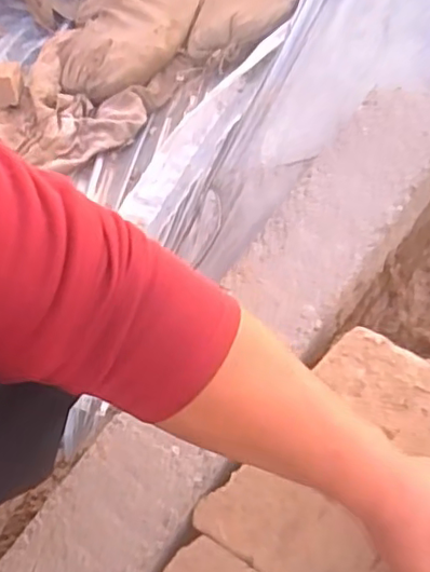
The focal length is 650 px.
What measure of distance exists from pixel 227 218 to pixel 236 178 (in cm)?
5.9

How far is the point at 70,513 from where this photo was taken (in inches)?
22.70

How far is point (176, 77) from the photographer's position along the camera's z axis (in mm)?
1106

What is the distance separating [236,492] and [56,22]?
44.79 inches

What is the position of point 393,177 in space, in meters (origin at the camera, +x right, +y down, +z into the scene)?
(0.182, -0.111, 0.680)

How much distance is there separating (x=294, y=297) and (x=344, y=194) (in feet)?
0.416

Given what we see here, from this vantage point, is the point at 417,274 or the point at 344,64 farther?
the point at 344,64

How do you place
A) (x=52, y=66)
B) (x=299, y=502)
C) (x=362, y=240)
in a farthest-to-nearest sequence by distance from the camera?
(x=52, y=66)
(x=362, y=240)
(x=299, y=502)

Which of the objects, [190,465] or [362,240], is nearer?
[190,465]

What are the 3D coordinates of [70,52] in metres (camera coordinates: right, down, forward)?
(-0.263, -0.425, 1.173)

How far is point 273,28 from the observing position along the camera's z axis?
3.464 ft

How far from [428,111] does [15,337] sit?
1.898 ft

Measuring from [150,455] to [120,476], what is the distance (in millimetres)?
33

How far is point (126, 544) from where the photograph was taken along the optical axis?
1.820 ft

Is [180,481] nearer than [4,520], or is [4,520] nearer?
[180,481]

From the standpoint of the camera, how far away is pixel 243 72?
101.9 centimetres

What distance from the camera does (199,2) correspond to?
45.42 inches

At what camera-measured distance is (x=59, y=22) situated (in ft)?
4.439

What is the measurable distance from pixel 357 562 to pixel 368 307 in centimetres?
26.0

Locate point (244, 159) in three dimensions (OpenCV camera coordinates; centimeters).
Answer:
(3.9, -17.0, 87.8)

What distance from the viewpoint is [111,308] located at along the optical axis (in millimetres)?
306

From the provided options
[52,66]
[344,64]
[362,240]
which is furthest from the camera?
[52,66]

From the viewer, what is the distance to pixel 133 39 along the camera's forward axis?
1.144 metres
